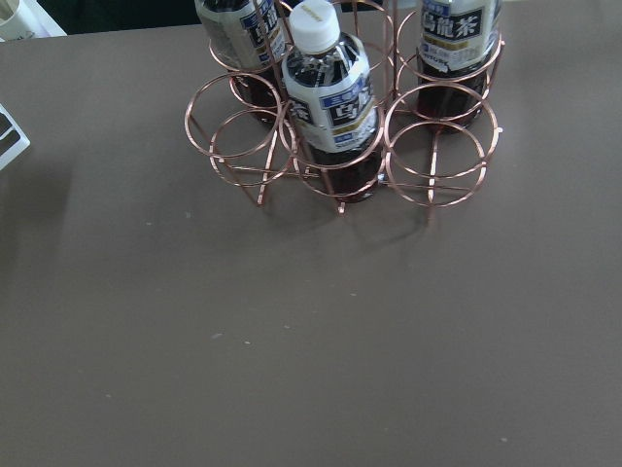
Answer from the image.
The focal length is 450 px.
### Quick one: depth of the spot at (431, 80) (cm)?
Roughly 37.8 centimetres.

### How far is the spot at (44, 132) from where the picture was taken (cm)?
Roughly 56.8 centimetres.

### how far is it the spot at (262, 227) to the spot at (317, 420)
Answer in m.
Roughly 0.199 metres.

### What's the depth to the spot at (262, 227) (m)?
Roughly 0.481 metres.

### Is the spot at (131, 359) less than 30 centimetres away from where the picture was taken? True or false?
False.

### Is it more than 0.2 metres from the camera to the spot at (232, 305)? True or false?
True.

